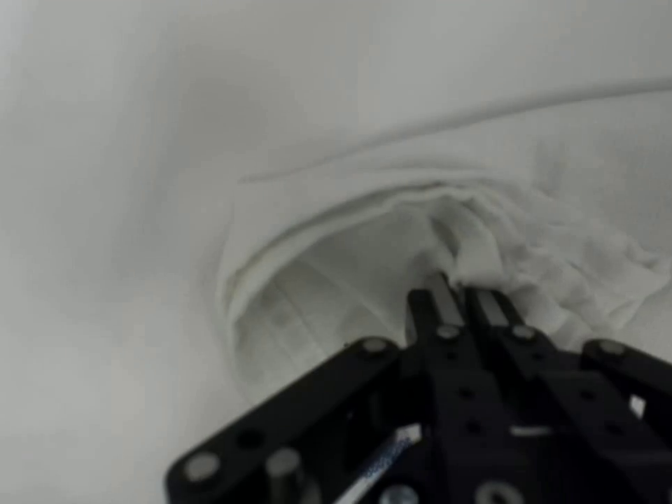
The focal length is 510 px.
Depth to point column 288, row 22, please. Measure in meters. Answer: 0.164 metres.
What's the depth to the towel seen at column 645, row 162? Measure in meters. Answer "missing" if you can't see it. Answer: 0.173 metres.
